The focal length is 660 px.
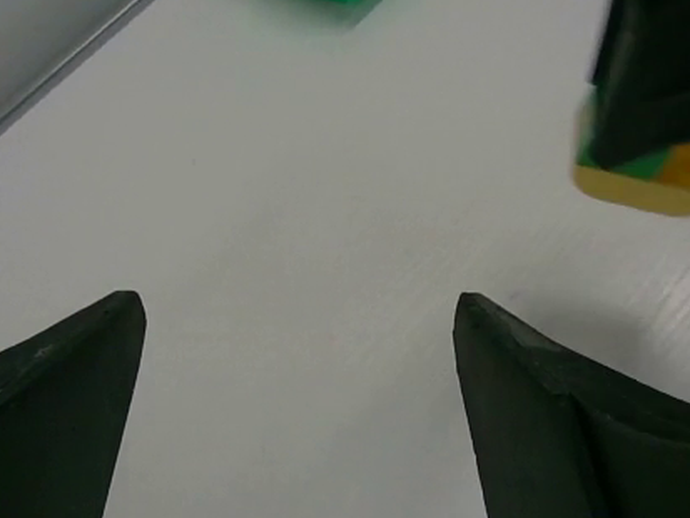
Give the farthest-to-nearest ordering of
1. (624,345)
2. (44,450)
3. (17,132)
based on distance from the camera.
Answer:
(17,132) → (624,345) → (44,450)

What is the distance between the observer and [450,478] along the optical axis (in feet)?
1.11

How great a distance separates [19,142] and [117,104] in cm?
9.2

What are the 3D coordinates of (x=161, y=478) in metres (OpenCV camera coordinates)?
(-0.105, 0.124, 0.376)

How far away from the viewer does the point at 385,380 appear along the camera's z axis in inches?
14.66

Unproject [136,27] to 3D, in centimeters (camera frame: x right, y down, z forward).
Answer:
(-19.1, -21.2, 58.1)

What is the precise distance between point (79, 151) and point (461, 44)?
0.31m

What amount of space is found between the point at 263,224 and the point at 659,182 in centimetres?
25.3

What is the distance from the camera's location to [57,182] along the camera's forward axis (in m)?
0.51

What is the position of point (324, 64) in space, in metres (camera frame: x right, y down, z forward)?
(-0.016, -0.152, 0.503)

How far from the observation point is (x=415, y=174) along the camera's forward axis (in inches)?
17.09

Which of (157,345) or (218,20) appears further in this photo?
(218,20)

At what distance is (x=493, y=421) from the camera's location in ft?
0.40

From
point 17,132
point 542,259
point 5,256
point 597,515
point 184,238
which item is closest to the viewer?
point 597,515

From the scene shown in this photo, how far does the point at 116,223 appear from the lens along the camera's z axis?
476 millimetres

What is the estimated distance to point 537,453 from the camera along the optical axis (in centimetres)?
9.6

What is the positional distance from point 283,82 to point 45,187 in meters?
0.21

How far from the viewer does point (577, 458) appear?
0.266ft

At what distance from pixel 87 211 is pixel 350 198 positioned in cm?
20.4

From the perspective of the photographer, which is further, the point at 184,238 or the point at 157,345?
the point at 184,238

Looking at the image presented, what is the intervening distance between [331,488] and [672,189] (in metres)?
0.22

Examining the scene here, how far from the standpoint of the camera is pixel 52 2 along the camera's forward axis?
0.58 metres

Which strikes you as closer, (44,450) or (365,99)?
(44,450)
